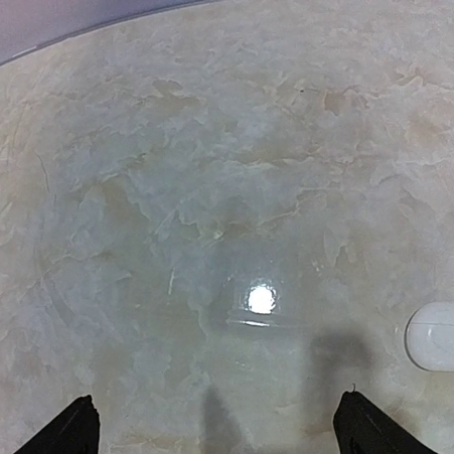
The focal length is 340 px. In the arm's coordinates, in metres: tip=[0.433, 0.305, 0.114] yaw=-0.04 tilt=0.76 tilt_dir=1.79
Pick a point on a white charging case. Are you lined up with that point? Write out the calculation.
White charging case: pixel (452, 337)
Where the gripper would land if it went straight down: (258, 379)
Error right in the picture ≈ 0.113 m
Error up in the picture ≈ 0.015 m
Picture right, in the arm's axes = (cos(yaw), sin(yaw)) = (cos(-0.04), sin(-0.04)) = (0.999, -0.040)
Picture up, in the arm's axes = (-sin(yaw), cos(yaw)) = (0.040, 0.999)
Move = error right × picture right + error up × picture up = 0.113 × (0.999, -0.040) + 0.015 × (0.040, 0.999) = (0.113, 0.010) m
Target = tip + move = (0.433, 0.305) + (0.113, 0.010) = (0.546, 0.315) m
Distance to move = √(0.113² + 0.010²) = 0.113 m
Lined up (within 0.02 m)? 0.113 ≥ 0.02, so no
